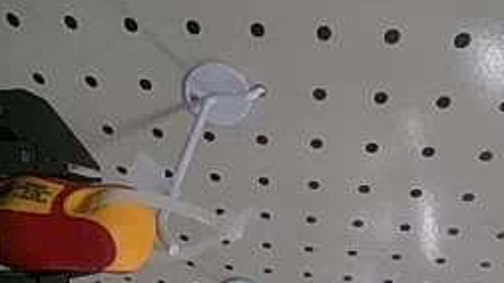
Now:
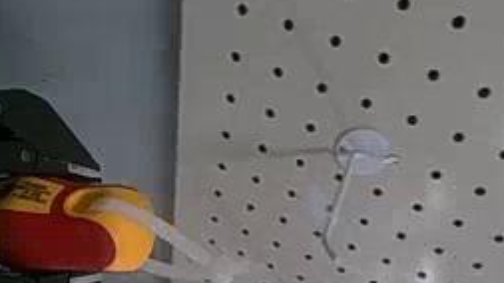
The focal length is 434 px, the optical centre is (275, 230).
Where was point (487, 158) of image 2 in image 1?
[370, 49]
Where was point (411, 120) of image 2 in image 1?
[256, 31]
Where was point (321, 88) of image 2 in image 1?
[131, 25]
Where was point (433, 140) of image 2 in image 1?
[293, 48]
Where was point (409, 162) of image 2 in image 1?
[276, 88]
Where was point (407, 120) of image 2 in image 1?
[251, 32]
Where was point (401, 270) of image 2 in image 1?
[332, 224]
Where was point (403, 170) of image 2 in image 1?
[276, 101]
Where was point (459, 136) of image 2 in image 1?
[324, 32]
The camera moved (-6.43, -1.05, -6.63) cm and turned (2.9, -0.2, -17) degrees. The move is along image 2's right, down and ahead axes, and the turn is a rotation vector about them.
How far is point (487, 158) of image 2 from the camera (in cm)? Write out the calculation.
In image 1: (370, 49)
Lens distortion: small
Corrected for the turn = (370, 49) rotated by (-2.9, 0.2, 17) degrees = (415, 109)
Disparity in x = 415 − 487 = -72 px
Pixels from centre = 415 − 275 = 140 px
Depth = (focal length × move right − pixels from centre × move ahead) ÷ disparity = (434 × (-6.43) − 140 × (-6.63)) ÷ (-72) = (-2790.62 − (-928.2)) ÷ (-72) = -1862.42 ÷ (-72) = 25.9 cm
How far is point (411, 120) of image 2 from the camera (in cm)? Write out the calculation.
In image 1: (256, 31)
Lens distortion: small
Corrected for the turn = (256, 31) rotated by (-2.9, 0.2, 17) degrees = (312, 60)
Disparity in x = 312 − 411 = -99 px
Pixels from centre = 312 − 275 = 37 px
Depth = (focal length × move right − pixels from centre × move ahead) ÷ disparity = (434 × (-6.43) − 37 × (-6.63)) ÷ (-99) = (-2790.62 − (-245.31)) ÷ (-99) = -2545.31 ÷ (-99) = 25.7 cm
